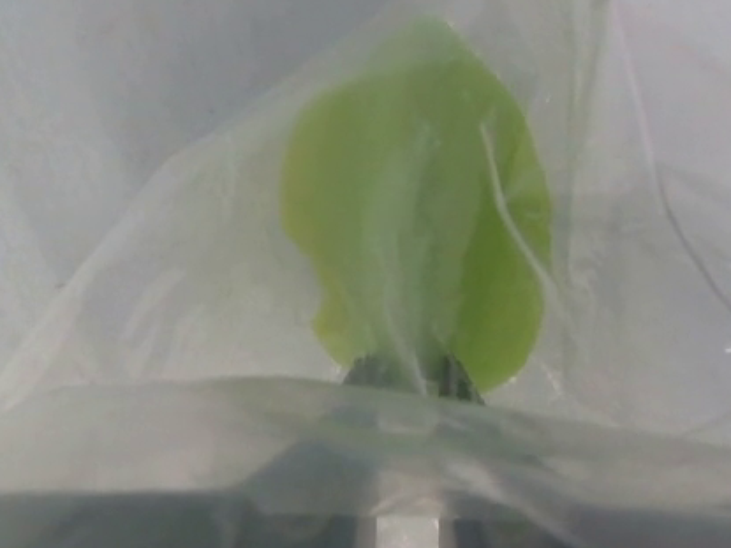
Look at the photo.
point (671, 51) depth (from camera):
6 in
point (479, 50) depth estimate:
6 in
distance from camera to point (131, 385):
7 in
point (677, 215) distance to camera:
7 in
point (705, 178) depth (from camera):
7 in
